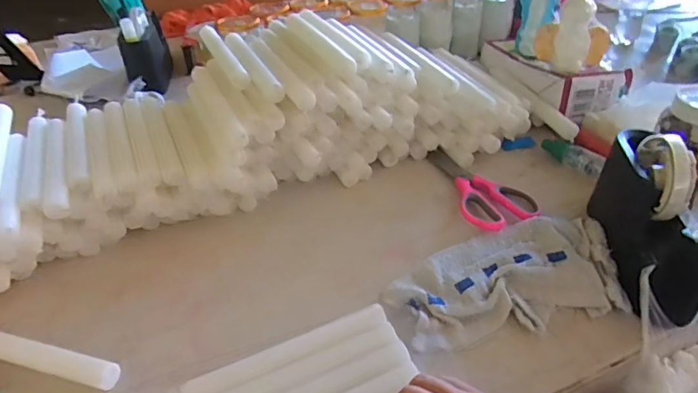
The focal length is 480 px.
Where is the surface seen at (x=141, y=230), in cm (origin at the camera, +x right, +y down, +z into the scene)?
(-25.1, 4.2, 58.5)

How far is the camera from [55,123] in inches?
24.58

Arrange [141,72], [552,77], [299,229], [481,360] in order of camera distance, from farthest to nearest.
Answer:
[141,72], [552,77], [299,229], [481,360]

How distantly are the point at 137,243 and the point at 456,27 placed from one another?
2.223 feet

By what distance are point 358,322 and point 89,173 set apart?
1.132 feet

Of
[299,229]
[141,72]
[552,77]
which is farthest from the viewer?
[141,72]

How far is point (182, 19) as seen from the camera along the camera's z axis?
1.195 m

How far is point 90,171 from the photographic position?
531 mm

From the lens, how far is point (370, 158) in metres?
0.652

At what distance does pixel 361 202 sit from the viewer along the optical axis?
0.632m

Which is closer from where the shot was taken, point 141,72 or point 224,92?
point 224,92

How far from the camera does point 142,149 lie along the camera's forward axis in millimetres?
560

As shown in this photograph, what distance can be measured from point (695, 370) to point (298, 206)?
46.2 cm

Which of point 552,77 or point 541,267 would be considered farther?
point 552,77

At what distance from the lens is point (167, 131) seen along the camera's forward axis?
590 mm

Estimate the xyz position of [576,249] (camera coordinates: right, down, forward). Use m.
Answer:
(0.241, 0.056, 0.494)

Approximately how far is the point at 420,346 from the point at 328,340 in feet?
0.313

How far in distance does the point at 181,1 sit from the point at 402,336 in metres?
1.262

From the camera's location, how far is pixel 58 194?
1.650 ft

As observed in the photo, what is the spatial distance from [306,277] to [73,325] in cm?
23.4

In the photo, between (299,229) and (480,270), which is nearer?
(480,270)

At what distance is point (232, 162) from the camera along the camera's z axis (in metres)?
0.523

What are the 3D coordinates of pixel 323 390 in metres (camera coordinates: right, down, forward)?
(-0.020, 0.153, 0.372)
